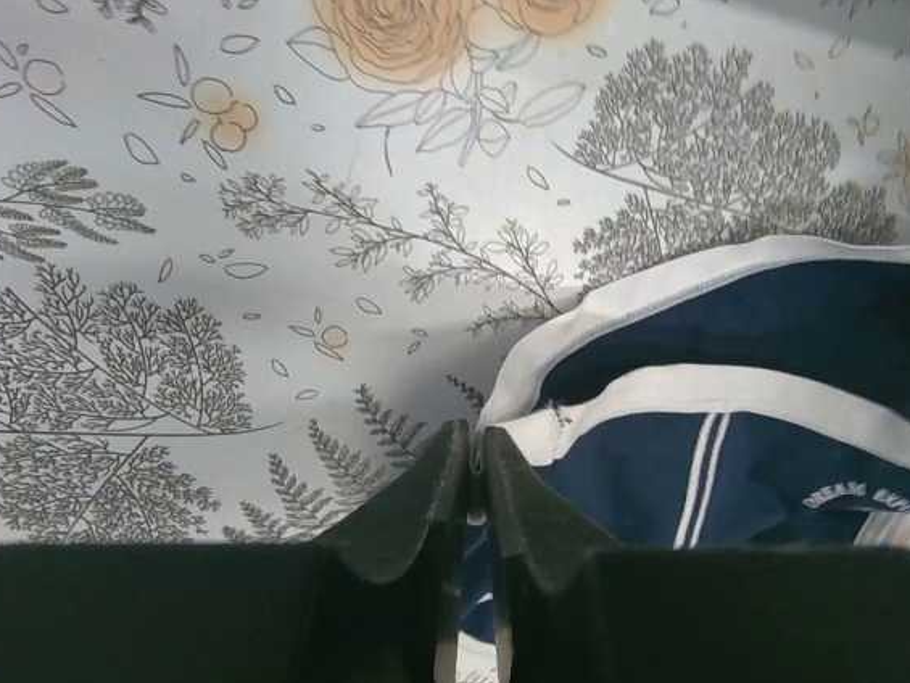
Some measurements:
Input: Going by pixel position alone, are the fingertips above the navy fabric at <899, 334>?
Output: no
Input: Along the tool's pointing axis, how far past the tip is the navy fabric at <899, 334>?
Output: 74 mm
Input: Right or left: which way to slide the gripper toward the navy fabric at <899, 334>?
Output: right
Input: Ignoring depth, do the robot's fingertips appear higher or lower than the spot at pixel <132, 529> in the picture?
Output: higher
